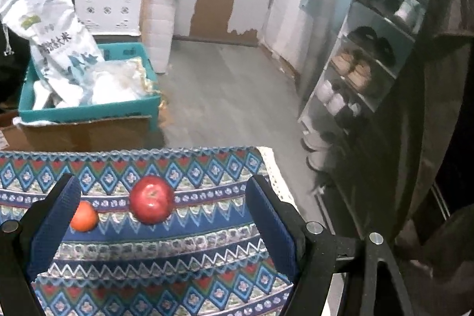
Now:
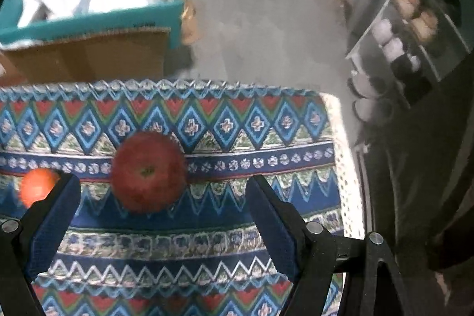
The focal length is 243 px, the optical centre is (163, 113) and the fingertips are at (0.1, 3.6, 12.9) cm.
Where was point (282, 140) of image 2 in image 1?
[232, 177]
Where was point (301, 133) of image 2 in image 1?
[244, 172]
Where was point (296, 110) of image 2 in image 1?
[240, 159]
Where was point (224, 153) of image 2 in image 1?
[196, 189]
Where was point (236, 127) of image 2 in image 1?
[202, 173]
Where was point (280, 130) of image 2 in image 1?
[230, 172]
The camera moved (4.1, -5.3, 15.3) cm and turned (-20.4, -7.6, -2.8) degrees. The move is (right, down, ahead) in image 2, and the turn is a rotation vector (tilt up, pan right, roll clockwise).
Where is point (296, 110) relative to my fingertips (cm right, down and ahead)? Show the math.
Same point in image 1: (240, 159)
Lens distortion: too large to triangulate
Depth by eye: about 24.3 cm
Right of the camera: about 14.9 cm
Down from the camera: about -0.4 cm
From the fingertips = (right, down, depth) - fingertips = (14.9, -0.4, 24.3) - (0.1, 3.6, 12.9) = (14.8, -4.0, 11.4) cm
If I closed now, would that point be between the fingertips? no
